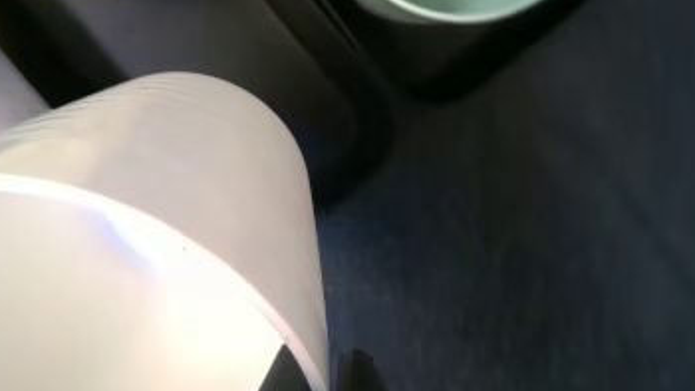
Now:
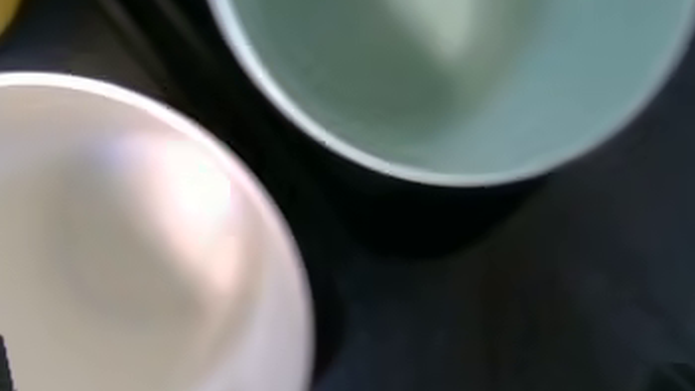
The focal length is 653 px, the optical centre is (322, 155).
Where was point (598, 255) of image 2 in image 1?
[564, 130]
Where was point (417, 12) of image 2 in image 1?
out of view
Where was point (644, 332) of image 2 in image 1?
[598, 188]
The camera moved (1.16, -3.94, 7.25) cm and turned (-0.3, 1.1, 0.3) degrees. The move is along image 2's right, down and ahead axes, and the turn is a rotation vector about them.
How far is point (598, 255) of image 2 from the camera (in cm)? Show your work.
In image 1: (564, 130)
Lens distortion: small
Corrected for the turn = (564, 130) rotated by (0.3, -1.1, -0.3) degrees = (550, 126)
Shift in y = 126 − 255 = -129 px
Pixels from centre = 126 − 155 = -29 px
Depth = (focal length × move down − pixels from centre × move ahead) ÷ shift = (653 × (-3.94) − (-29) × 7.25) ÷ (-129) = (-2572.82 − (-210.25)) ÷ (-129) = -2362.57 ÷ (-129) = 18.3 cm
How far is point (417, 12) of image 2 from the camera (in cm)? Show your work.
In image 1: out of view, so can't triangulate
Estimated depth ≈ 16.8 cm
